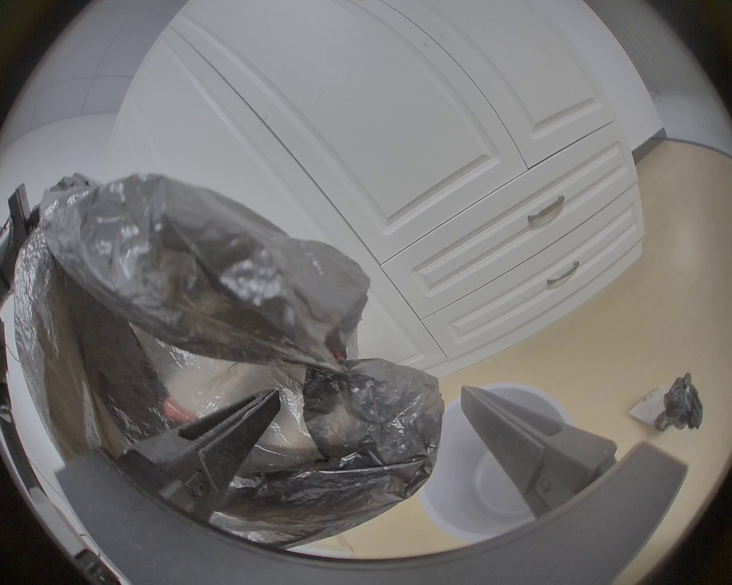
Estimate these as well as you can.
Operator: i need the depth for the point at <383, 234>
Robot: Around 0.423 meters
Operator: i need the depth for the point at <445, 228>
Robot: Around 0.393 meters
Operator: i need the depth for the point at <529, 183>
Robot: Around 0.309 meters
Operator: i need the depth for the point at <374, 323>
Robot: Around 0.543 meters
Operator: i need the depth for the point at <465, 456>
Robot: Around 0.302 meters
